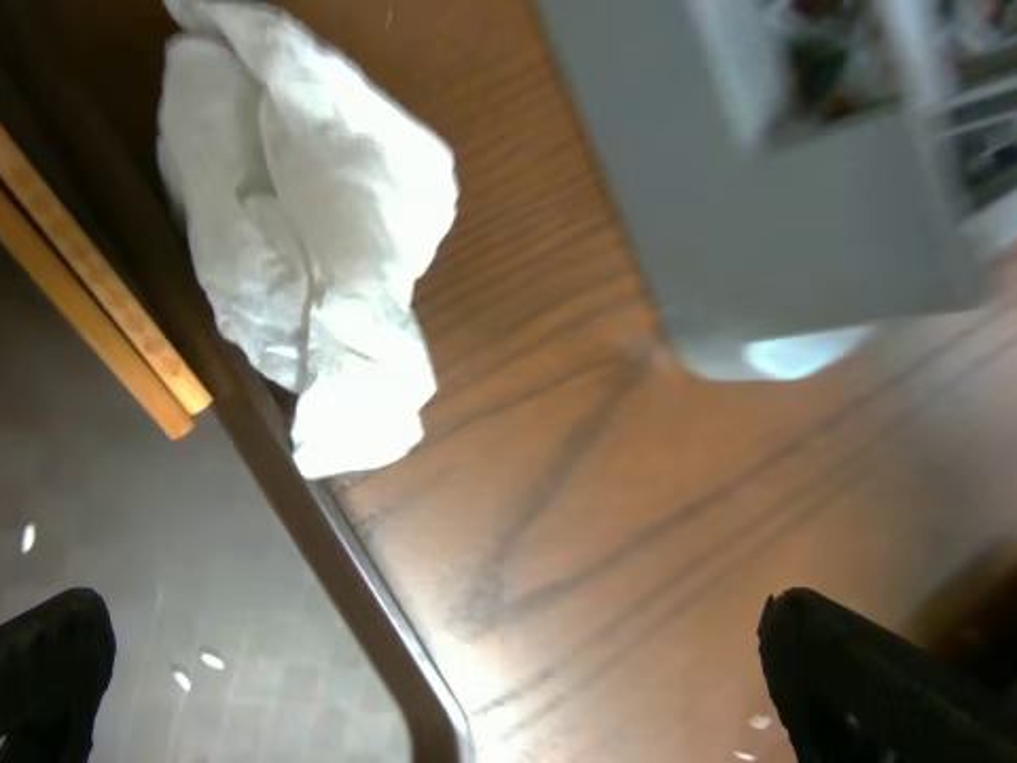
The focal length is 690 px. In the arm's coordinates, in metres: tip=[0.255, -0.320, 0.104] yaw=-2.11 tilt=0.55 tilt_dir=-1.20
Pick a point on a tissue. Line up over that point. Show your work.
Tissue: pixel (306, 170)
Spot straight below the gripper: (307, 490)
Offset right in the picture ≈ -0.005 m
Offset up in the picture ≈ 0.082 m
Picture right, in the arm's axes = (cos(yaw), sin(yaw)) = (cos(-2.11), sin(-2.11)) = (-0.513, -0.858)
Picture up, in the arm's axes = (-sin(yaw), cos(yaw)) = (0.858, -0.513)
Move = offset right * picture right + offset up * picture up = -0.005 * (-0.513, -0.858) + 0.082 * (0.858, -0.513) = (0.073, -0.038) m
New position = tip + move = (0.255, -0.320) + (0.073, -0.038) = (0.328, -0.358) m
Length of the move = sqrt(0.073^2 + (-0.038)^2) = 0.082 m
Lined up before moving (within 0.02 m)? 0.082 >= 0.02, so no
